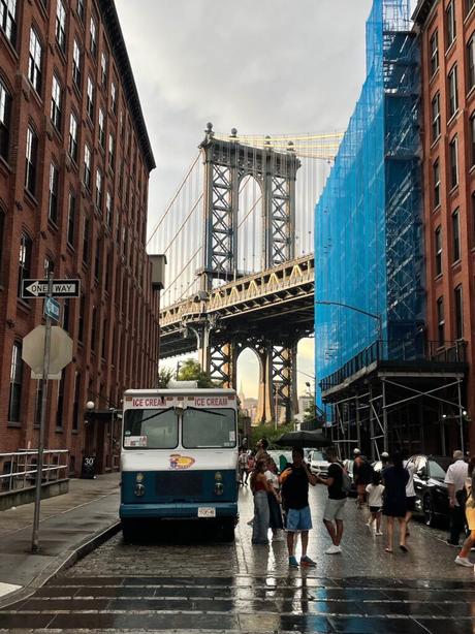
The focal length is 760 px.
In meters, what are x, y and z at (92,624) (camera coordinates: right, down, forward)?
(-1.40, 2.96, 7.34)

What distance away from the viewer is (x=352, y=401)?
4219 cm

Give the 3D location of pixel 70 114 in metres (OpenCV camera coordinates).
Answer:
(-6.67, -8.12, 30.44)

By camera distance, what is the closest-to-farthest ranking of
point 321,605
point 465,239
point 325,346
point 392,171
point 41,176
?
point 321,605, point 41,176, point 465,239, point 392,171, point 325,346

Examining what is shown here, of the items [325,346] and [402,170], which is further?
[325,346]

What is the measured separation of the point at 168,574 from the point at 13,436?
13.4 meters

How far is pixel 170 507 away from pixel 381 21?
35.9m

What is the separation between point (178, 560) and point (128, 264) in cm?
3735

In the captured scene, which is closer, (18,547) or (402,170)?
(18,547)

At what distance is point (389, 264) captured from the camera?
38.9 metres

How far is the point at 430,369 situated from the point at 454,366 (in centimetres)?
102

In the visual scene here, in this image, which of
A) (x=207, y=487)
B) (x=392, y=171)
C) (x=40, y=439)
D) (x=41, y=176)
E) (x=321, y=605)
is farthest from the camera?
(x=392, y=171)

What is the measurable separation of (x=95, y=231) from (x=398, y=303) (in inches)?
604

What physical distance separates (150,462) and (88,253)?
22.3 m

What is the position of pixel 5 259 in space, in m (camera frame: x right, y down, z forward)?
(-6.60, -1.63, 21.64)

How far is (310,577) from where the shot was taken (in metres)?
10.1

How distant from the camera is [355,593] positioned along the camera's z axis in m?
9.08

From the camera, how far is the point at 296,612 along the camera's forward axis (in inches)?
311

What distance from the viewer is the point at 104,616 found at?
7637mm

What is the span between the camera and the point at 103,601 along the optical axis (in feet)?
27.6

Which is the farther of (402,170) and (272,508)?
(402,170)

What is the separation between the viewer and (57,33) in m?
28.9

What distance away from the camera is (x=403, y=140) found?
39.9m
